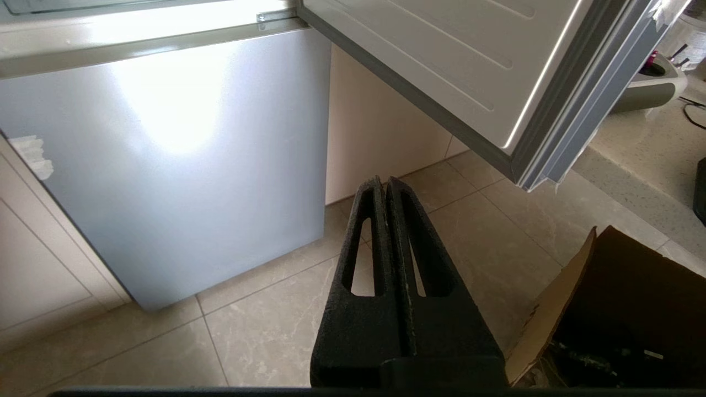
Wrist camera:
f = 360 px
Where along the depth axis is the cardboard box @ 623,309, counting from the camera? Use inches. 39.7 in.
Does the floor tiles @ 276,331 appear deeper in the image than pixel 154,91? Yes.
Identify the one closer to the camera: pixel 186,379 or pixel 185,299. Pixel 186,379.
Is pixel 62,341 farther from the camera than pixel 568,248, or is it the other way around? Pixel 568,248.
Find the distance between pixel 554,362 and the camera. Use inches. 44.8 in.
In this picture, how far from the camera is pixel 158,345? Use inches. 40.9 in.
